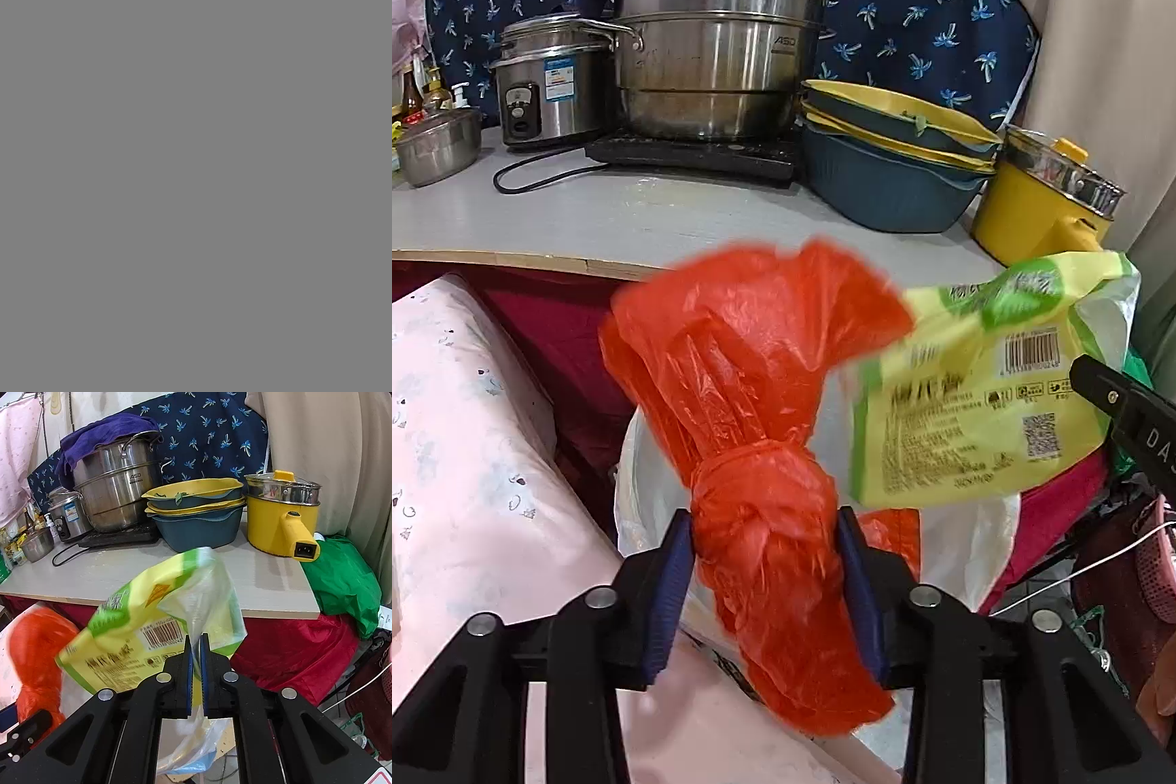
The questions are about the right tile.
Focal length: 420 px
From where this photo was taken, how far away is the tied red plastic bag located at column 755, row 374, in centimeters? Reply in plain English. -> From the viewpoint of this photo, the tied red plastic bag located at column 755, row 374 is 11.8cm away.
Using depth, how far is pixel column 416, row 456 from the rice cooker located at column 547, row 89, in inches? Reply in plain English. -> The direct distance between pixel column 416, row 456 and the rice cooker located at column 547, row 89 works out to 23.5in.
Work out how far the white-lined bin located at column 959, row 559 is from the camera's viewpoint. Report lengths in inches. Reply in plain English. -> In camera coordinates, the white-lined bin located at column 959, row 559 has a depth of 9.2in.
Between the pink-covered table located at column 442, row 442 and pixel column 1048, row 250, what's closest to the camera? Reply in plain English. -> Of the pink-covered table located at column 442, row 442 and pixel column 1048, row 250, the camera is closer to the pink-covered table located at column 442, row 442.
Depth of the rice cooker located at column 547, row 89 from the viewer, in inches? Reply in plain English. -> The estimated depth of the rice cooker located at column 547, row 89 from the camera is 17.8in.
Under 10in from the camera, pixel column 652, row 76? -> No.
